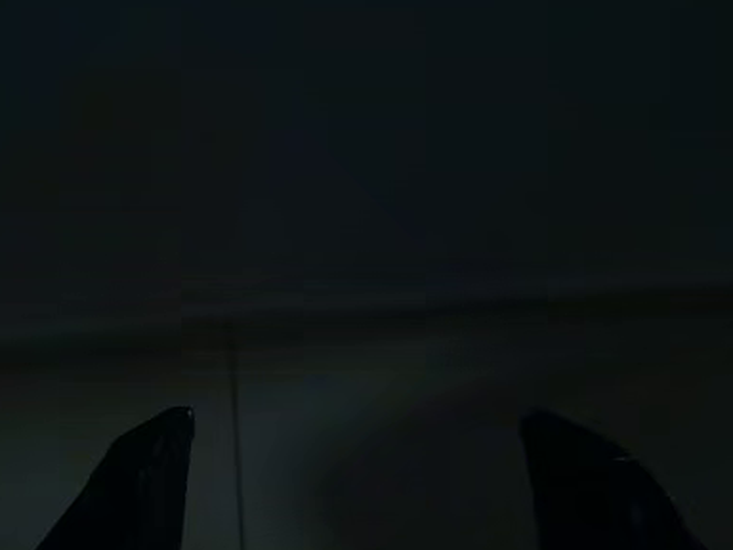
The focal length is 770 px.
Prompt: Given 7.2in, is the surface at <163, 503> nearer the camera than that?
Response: yes

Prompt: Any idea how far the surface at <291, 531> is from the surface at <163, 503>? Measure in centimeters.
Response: 56.8cm

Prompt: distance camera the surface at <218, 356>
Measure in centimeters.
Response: 66.1cm

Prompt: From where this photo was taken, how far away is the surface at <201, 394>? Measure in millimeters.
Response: 651mm

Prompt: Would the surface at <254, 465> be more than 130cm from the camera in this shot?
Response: no

